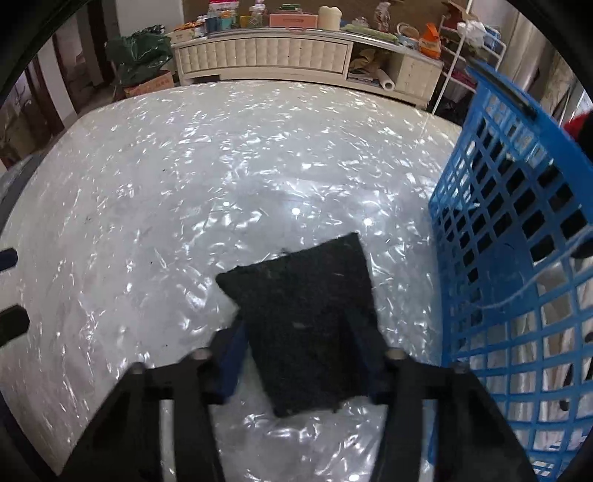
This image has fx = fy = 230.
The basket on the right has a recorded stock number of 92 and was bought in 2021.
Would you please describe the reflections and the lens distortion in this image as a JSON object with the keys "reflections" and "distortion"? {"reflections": "many bright glints across the shiny surface", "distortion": "wide-angle, with straight edges appearing curved"}
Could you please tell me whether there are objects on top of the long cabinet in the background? Yes, there are several objects on top of the cabinet.
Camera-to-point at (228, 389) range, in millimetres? 70
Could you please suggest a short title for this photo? Gripper Above a Dark Cloth
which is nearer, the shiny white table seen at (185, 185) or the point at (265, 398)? point at (265, 398)
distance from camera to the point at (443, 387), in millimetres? 60
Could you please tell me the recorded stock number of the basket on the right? The recorded stock number of the basket is 92.
